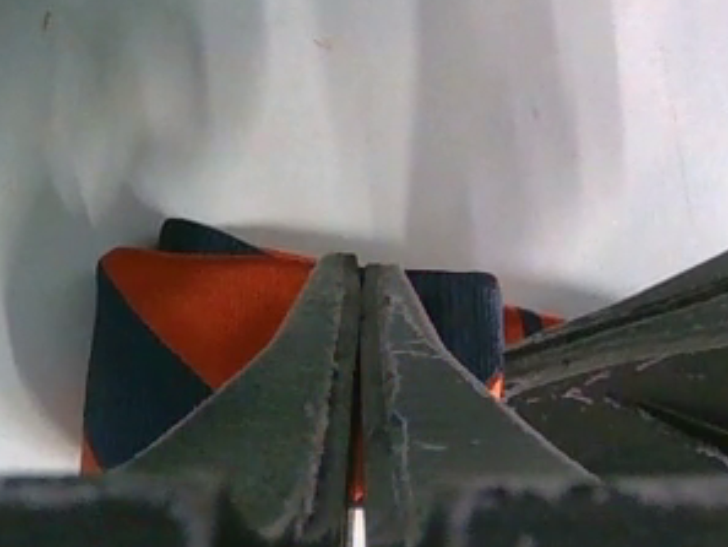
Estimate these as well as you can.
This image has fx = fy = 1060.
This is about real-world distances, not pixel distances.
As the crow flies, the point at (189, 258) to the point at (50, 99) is 3.3 centimeters.
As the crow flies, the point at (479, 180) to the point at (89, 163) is 10.1 centimeters.
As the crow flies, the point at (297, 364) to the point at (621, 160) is 20.0 centimeters.
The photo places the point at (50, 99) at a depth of 16.2 centimeters.
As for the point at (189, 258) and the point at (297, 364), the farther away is the point at (189, 258).
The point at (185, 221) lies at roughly 18.0 centimeters from the camera.
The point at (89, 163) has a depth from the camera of 16.8 centimeters.
